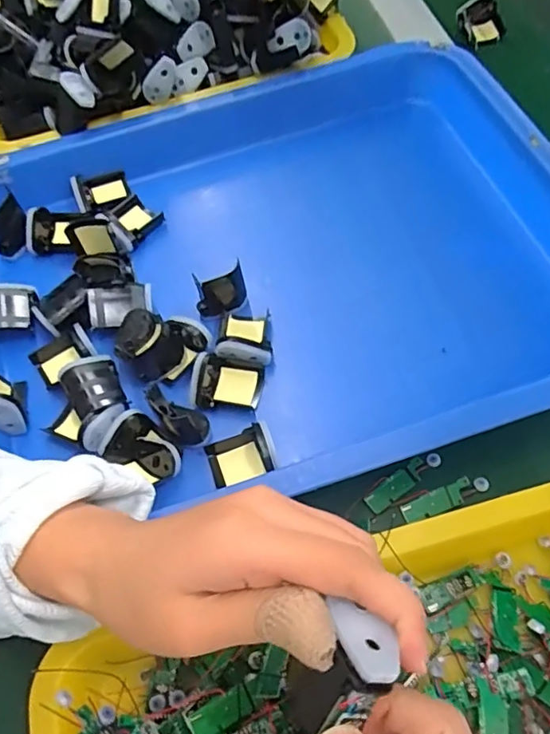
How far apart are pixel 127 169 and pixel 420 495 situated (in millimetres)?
349

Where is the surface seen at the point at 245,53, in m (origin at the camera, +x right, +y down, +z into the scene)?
(-0.024, -0.257, 0.506)

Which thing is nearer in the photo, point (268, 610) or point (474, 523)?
point (268, 610)

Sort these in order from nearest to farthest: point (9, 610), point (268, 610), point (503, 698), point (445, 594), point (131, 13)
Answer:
point (268, 610), point (9, 610), point (503, 698), point (445, 594), point (131, 13)

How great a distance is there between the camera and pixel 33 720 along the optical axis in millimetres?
240

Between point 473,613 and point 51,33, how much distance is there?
1.822 ft

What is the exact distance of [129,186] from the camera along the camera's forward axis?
0.481m

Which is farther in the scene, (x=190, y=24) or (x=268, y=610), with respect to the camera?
(x=190, y=24)

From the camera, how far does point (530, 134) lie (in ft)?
1.336

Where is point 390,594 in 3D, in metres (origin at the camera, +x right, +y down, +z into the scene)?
(0.035, 0.070, 0.158)

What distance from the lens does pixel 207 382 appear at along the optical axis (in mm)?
359

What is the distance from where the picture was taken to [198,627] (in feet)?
0.567

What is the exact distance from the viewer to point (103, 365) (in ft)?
1.205

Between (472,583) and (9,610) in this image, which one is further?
(472,583)

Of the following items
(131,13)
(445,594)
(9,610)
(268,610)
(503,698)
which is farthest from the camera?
(131,13)

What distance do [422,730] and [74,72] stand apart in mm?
491

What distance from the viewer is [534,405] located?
29.6 cm

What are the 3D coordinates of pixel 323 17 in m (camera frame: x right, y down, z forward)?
(0.044, -0.301, 0.534)

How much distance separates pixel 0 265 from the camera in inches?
17.62

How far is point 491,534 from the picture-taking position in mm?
276

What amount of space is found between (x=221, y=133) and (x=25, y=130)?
166 millimetres

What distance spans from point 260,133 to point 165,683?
16.27 inches

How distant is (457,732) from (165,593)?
103mm
